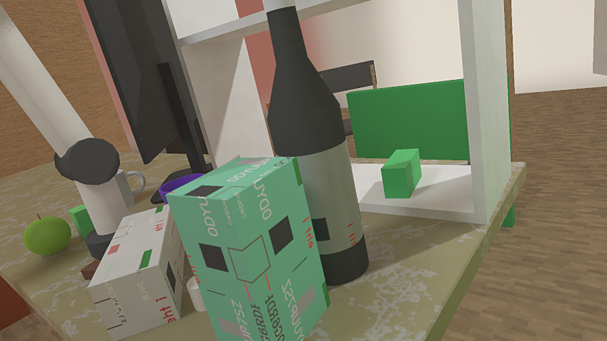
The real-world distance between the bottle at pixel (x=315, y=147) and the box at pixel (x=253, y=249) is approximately 12.0 centimetres.
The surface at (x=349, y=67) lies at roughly 270.8 centimetres from the camera.
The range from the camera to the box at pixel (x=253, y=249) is 28.3 centimetres.
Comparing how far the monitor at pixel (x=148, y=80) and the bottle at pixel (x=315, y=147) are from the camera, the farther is the monitor.
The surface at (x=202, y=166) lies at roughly 88.2 centimetres from the camera.
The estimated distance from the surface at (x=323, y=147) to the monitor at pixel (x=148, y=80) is 50.1 centimetres.
